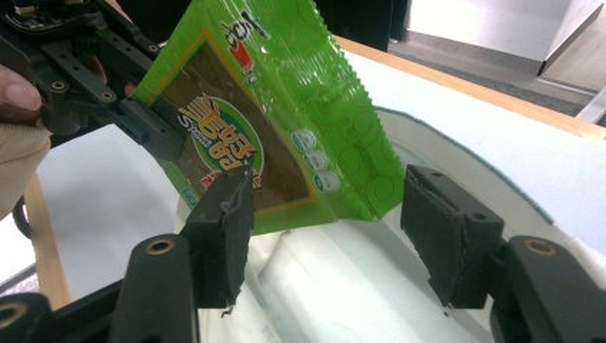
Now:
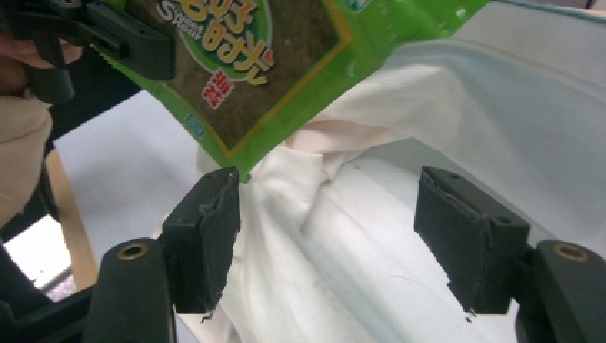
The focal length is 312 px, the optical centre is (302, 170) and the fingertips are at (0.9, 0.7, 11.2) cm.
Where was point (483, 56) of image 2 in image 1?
[412, 154]
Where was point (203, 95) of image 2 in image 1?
[202, 181]
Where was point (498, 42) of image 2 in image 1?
[420, 148]
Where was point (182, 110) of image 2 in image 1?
[181, 183]
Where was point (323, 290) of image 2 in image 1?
[270, 335]
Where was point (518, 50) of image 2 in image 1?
[433, 158]
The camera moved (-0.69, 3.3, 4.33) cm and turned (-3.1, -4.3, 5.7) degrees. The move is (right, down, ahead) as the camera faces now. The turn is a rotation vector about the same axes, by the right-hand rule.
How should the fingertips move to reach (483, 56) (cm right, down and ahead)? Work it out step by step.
Match in image 1: (412, 154)
Lens distortion: small
With the camera's turn undone = (412, 154) rotated by (3.1, 4.3, -5.7) degrees = (437, 124)
Shift in y = 124 − 56 = 68 px
Pixels from centre = 124 − 170 = -46 px
Depth = (focal length × move down − pixels from centre × move ahead) ÷ shift = (312 × 3.3 − (-46) × 4.33) ÷ 68 = (1029.6 − (-199.18)) ÷ 68 = 1228.78 ÷ 68 = 18.1 cm
Right of the camera = (x − centre x) × depth ÷ focal length = (483 − 302) × 18.1 ÷ 312 = 10.5 cm
Down from the camera = (y − centre y) × depth ÷ focal length = (56 − 170) × 18.1 ÷ 312 = -6.6 cm
From the fingertips = (right, down, depth) − fingertips = (10.5, -6.6, 18.1) − (0.9, 0.7, 11.2) = (9.6, -7.3, 6.9) cm
Would the fingertips close on that exact spot? no
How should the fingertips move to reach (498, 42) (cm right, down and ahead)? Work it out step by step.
Match in image 1: (420, 148)
Lens distortion: small
With the camera's turn undone = (420, 148) rotated by (3.1, 4.3, -5.7) degrees = (445, 117)
Shift in y = 117 − 42 = 75 px
Pixels from centre = 117 − 170 = -53 px
Depth = (focal length × move down − pixels from centre × move ahead) ÷ shift = (312 × 3.3 − (-53) × 4.33) ÷ 75 = (1029.6 − (-229.49)) ÷ 75 = 1259.09 ÷ 75 = 16.8 cm
Right of the camera ≈ 10.7 cm
Down from the camera ≈ -7.0 cm
From the fingertips = (right, down, depth) − fingertips = (10.7, -7.0, 16.8) − (0.9, 0.7, 11.2) = (9.8, -7.7, 5.6) cm
Would the fingertips close on that exact spot? no
